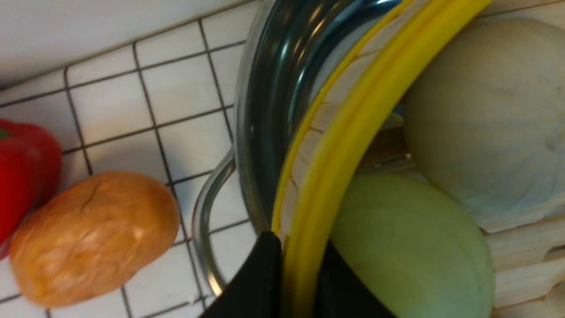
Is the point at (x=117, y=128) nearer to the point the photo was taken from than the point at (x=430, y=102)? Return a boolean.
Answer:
False
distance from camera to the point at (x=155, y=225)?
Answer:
8.2 in.
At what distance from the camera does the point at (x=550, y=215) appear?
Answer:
5.4 in.
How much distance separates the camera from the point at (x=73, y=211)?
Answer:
8.0 in.
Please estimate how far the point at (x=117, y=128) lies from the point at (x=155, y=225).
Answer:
3.1 in.
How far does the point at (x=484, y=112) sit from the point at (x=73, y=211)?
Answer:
7.5 in.
